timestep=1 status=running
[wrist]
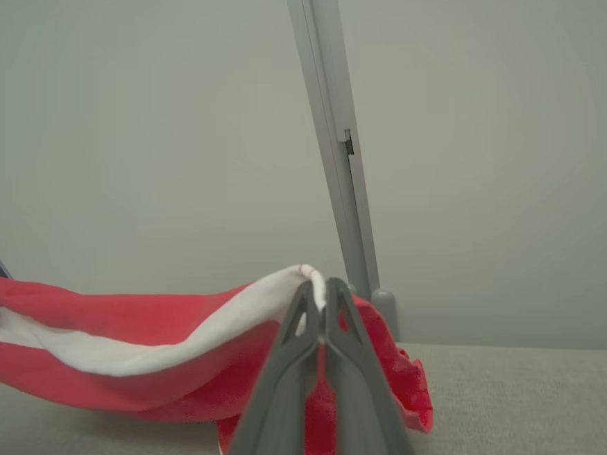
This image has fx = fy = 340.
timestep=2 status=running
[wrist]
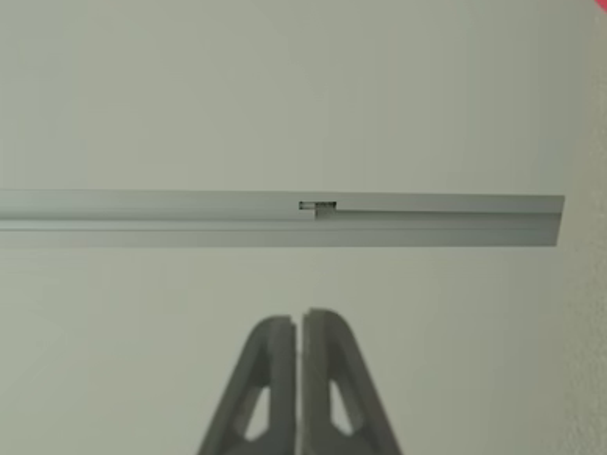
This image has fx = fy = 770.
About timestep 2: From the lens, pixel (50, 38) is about 67.3 cm away.
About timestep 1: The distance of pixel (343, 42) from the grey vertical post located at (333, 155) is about 14.4 cm.
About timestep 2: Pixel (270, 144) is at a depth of 71.0 cm.
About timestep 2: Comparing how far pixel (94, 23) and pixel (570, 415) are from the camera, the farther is pixel (94, 23).
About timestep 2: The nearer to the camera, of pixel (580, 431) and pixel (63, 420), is pixel (580, 431).
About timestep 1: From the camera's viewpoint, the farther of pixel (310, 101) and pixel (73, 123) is pixel (73, 123).
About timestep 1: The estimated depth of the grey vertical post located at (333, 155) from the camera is 51.5 cm.
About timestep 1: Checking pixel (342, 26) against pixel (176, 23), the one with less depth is pixel (342, 26).
